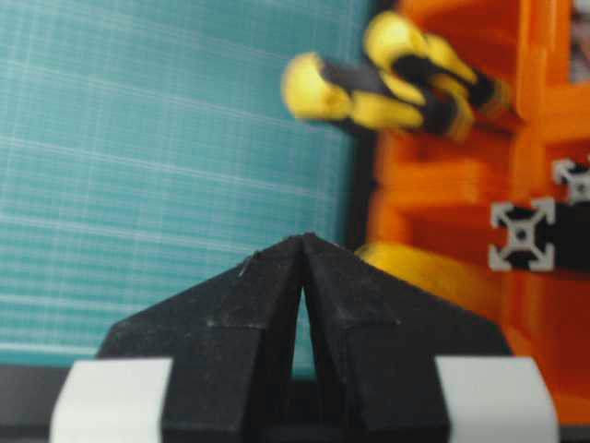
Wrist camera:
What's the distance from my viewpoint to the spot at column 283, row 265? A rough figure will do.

5 inches

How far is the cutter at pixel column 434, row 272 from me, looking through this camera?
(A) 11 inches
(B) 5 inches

(A)

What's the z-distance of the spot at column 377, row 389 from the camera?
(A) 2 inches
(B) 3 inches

(B)

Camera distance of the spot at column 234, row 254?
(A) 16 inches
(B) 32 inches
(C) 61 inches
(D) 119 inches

(A)

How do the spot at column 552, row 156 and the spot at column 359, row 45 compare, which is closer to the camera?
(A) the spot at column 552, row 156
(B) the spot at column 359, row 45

(A)

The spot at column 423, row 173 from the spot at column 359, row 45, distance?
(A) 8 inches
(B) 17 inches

(A)

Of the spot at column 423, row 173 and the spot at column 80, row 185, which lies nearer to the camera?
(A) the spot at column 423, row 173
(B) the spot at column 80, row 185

(A)

